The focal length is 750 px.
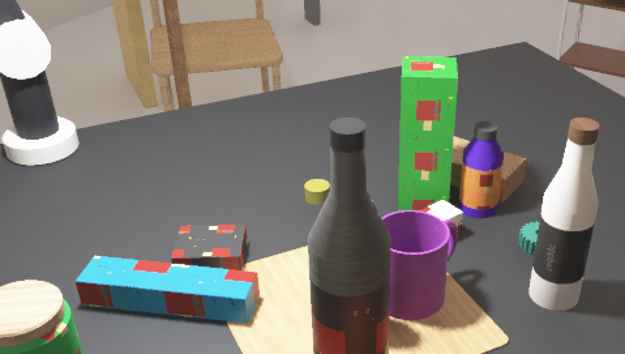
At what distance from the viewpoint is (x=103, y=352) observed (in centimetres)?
84.1

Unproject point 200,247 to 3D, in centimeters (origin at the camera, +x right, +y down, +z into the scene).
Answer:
(-13.8, 8.8, 94.7)

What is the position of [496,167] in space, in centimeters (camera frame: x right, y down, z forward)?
(24.6, -1.3, 99.1)

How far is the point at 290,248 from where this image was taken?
0.988m

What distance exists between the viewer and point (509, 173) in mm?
1053

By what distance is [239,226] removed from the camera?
3.225 ft

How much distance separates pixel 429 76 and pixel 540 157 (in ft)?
1.078

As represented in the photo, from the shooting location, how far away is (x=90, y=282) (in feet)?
2.898

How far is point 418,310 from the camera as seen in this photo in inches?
33.36

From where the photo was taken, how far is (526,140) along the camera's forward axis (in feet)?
3.991

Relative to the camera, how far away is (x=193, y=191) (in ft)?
3.670

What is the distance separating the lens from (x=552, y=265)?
0.832 meters

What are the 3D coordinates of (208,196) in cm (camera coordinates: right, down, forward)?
(-14.9, 2.9, 110.5)
